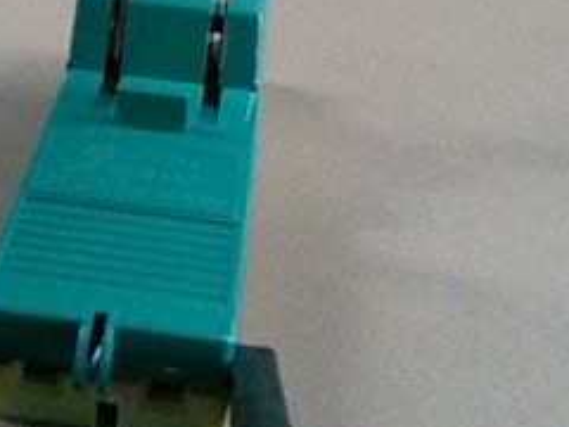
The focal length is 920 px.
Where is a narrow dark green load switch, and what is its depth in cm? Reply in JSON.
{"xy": [114, 278], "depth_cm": 15.3}
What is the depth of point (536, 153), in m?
0.24
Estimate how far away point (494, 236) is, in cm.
21.1
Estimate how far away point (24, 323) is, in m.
0.15
